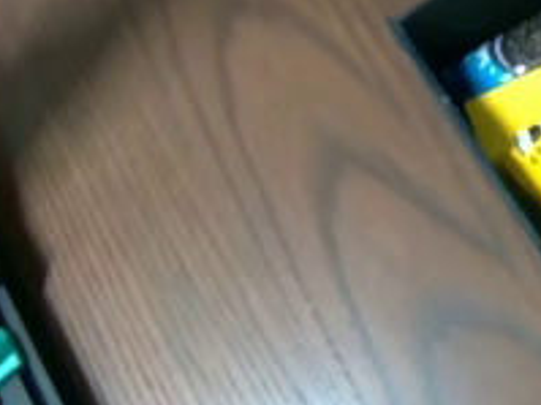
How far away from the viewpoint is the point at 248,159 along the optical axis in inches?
18.07

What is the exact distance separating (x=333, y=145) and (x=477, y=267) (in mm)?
98

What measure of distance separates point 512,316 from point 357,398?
7.9 centimetres

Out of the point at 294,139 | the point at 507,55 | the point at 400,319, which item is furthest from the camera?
the point at 294,139

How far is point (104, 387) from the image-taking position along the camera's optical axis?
45.5 cm

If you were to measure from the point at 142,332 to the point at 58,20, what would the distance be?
0.196m

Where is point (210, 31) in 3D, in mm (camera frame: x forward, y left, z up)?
(493, 29, 91)

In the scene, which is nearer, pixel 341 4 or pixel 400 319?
pixel 400 319

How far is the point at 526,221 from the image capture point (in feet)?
1.000

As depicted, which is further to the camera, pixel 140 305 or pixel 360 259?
pixel 140 305

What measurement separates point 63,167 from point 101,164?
24 mm

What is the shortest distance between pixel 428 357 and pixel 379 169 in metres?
0.095

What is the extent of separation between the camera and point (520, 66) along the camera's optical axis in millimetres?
347

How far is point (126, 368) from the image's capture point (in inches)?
17.84

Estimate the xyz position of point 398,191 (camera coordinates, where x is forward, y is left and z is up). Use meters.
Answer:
(0.419, -0.061, 0.005)

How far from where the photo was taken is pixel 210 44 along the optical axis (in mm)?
490

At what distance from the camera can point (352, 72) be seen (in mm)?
449

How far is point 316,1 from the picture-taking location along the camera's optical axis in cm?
47.0

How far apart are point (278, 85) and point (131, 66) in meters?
0.091

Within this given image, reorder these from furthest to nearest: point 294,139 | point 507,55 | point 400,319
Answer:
point 294,139 → point 400,319 → point 507,55

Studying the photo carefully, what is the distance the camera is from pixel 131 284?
1.530ft

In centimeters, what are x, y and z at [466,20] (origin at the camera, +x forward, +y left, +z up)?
(36.8, -8.3, 7.7)
